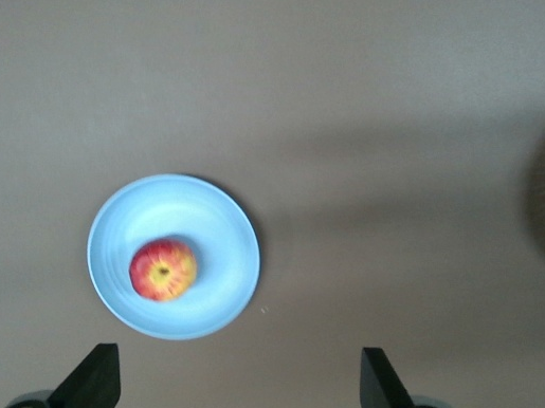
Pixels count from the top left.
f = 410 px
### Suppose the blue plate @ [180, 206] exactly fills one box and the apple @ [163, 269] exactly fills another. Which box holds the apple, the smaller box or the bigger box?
the smaller box

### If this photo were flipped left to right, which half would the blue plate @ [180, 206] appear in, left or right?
right

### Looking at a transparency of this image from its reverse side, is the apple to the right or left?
right

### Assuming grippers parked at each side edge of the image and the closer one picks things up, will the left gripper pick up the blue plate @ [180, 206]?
yes

